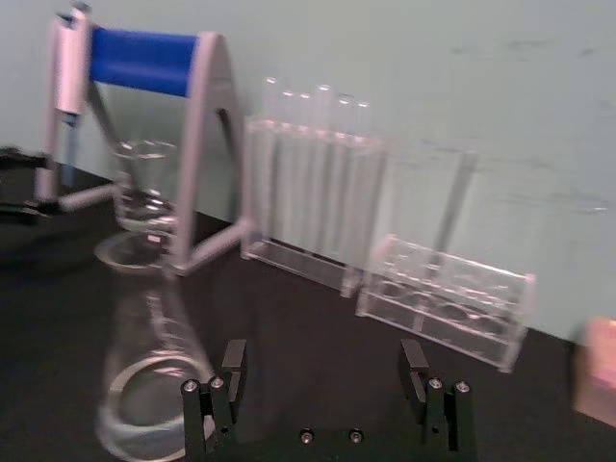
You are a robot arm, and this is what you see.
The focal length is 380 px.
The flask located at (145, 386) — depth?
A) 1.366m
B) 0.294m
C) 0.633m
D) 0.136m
B
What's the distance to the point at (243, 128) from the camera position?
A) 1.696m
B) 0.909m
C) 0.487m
C
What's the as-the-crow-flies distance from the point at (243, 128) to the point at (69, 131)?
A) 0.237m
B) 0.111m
A
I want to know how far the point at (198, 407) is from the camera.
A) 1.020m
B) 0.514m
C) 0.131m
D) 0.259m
C
